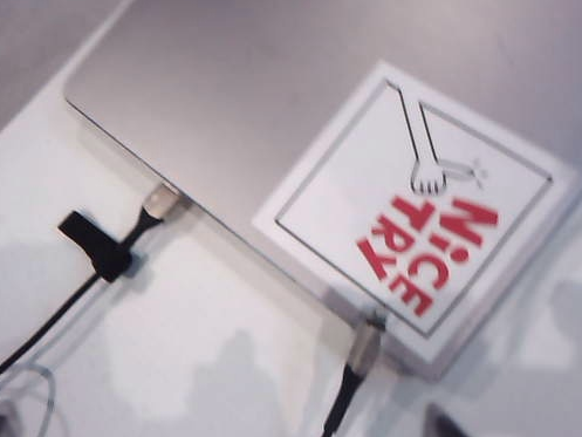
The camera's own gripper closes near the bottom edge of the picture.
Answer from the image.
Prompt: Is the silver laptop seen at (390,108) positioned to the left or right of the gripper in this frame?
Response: Right.

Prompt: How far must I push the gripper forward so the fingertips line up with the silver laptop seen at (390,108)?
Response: 15 cm.

